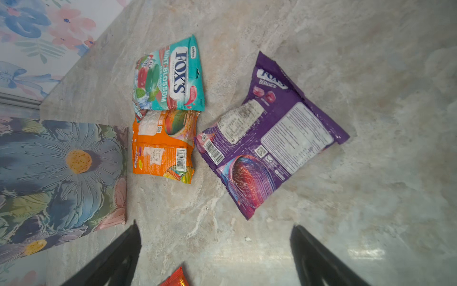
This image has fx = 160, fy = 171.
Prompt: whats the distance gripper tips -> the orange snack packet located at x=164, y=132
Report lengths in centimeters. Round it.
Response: 21 centimeters.

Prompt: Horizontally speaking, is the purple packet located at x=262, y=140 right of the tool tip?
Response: yep

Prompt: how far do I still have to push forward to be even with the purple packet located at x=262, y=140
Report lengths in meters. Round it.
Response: 0.11 meters ahead.

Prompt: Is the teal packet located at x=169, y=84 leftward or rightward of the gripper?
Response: Confirmed: left.

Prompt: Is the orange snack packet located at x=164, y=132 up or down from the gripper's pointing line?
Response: The gripper should go down.

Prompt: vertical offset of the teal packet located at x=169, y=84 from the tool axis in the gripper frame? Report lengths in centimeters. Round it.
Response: Shift 5 centimeters up.

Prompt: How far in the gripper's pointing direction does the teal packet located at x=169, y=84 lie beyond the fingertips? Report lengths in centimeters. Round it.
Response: That'd be 23 centimeters.

